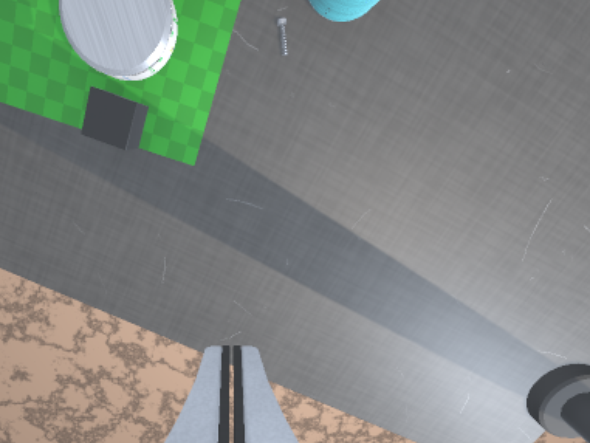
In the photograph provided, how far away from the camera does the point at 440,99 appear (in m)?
0.346

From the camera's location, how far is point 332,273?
0.371 meters

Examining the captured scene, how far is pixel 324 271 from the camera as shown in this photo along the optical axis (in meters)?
0.369

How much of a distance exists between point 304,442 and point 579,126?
1.550m

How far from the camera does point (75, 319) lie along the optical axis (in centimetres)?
117.6

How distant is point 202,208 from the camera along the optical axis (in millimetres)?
331

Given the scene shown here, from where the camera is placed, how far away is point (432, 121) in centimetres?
34.9

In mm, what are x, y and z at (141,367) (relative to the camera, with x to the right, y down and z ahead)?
(-627, 598, 1270)

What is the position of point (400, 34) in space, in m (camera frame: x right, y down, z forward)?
(0.082, -0.154, 0.326)

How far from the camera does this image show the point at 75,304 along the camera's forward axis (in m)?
1.162

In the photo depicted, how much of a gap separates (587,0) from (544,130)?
10.1 cm

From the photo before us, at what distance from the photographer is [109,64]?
257 mm
